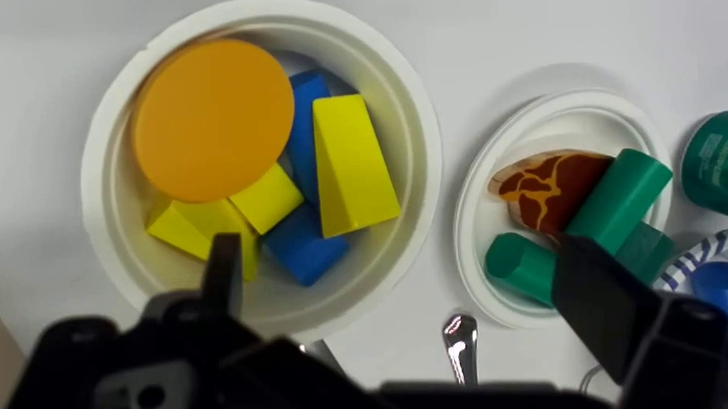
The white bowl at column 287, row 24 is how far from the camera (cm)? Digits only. 23.9
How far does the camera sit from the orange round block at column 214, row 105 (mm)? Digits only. 233
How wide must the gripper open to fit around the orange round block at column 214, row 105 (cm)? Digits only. 6.8
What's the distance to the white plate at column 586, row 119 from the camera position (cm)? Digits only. 34.4
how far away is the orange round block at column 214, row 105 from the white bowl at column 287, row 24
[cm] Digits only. 4.6
